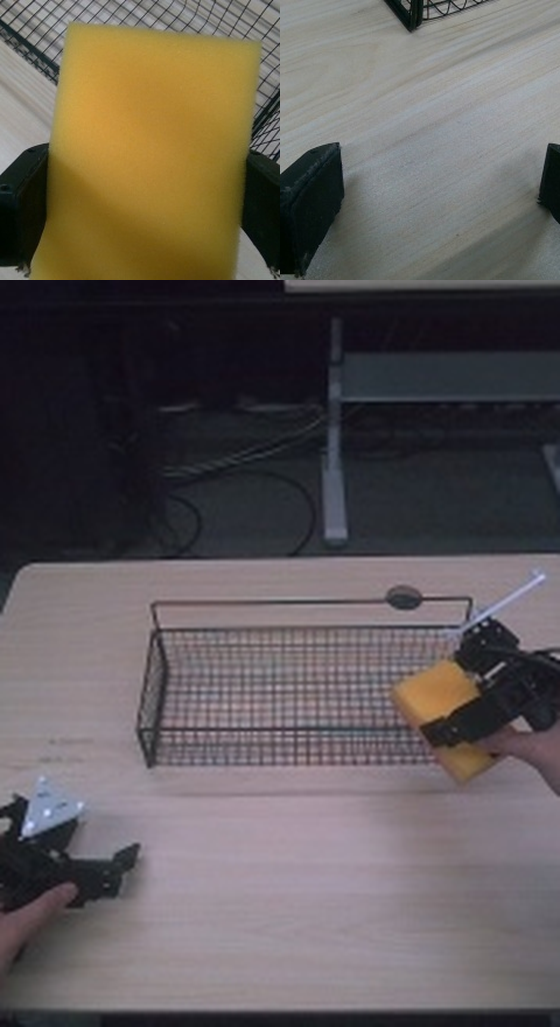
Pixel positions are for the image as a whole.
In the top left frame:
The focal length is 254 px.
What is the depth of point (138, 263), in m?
0.085
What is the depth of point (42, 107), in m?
0.241
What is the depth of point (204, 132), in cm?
8.3
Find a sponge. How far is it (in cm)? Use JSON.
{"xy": [147, 152], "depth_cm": 8.4}
